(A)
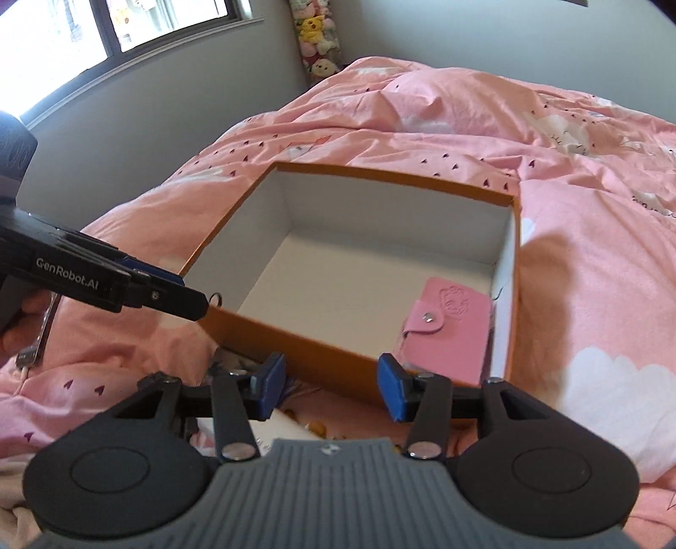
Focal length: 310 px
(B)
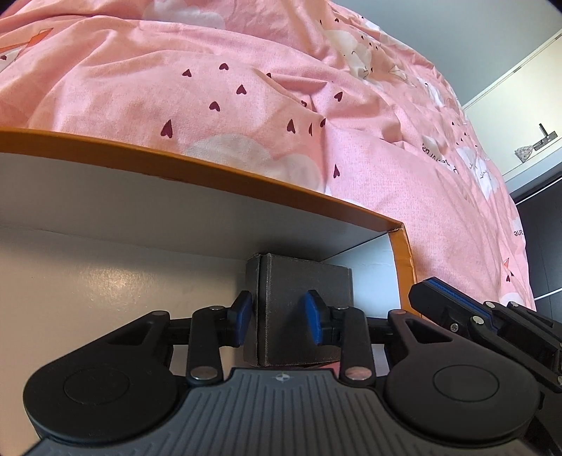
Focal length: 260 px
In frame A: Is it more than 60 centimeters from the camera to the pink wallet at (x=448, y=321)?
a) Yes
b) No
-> b
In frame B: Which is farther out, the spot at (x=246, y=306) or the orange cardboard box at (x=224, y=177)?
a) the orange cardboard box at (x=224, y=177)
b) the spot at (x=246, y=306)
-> b
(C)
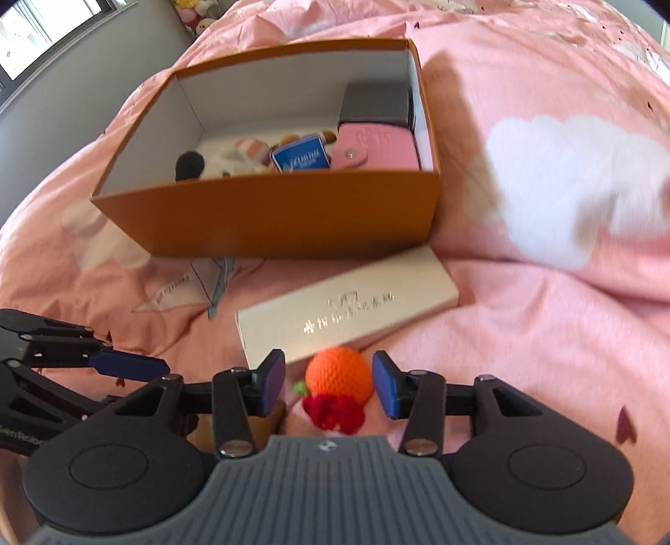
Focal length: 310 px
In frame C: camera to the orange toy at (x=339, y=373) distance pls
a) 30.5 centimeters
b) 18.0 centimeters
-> b
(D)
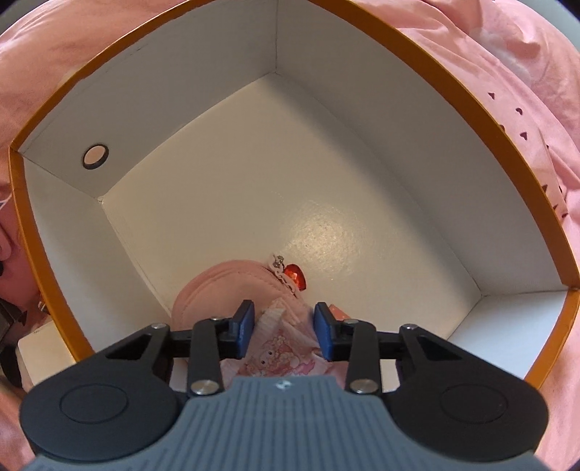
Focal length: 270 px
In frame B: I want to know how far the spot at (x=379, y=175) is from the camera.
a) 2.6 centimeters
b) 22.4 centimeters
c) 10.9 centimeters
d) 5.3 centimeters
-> b
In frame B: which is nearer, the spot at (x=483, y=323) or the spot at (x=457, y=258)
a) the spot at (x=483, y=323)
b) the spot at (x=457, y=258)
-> a
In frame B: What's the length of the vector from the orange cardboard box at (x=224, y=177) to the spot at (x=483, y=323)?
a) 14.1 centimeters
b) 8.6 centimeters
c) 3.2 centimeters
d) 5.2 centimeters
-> a
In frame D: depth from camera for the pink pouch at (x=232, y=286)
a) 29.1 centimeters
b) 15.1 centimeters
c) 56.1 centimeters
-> b
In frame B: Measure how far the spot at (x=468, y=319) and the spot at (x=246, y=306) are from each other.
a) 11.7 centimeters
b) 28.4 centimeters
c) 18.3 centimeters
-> a
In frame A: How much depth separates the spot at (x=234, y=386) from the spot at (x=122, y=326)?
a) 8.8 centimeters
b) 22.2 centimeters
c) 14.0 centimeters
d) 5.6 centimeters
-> b
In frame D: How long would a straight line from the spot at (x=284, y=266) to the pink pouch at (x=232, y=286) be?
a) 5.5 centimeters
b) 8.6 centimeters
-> a
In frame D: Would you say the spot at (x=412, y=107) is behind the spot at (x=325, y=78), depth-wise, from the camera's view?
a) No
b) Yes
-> a
